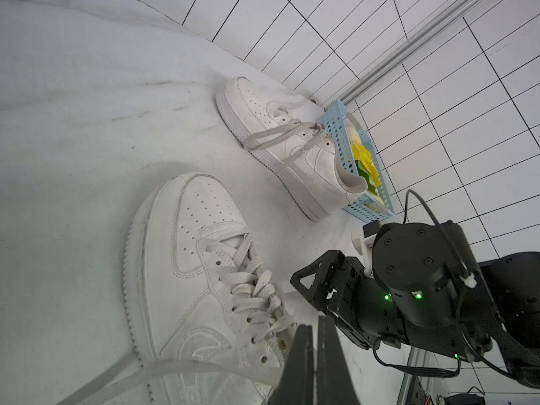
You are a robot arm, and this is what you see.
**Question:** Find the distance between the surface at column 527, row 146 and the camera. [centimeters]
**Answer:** 43.9 cm

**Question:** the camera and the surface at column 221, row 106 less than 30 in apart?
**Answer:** yes

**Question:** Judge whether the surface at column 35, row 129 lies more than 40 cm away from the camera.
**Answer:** no

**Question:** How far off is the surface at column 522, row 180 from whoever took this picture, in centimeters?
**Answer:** 44.8 cm

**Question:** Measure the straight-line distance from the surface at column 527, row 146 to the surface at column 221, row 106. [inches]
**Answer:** 26.1 in

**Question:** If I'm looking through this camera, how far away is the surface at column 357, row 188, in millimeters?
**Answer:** 371 mm

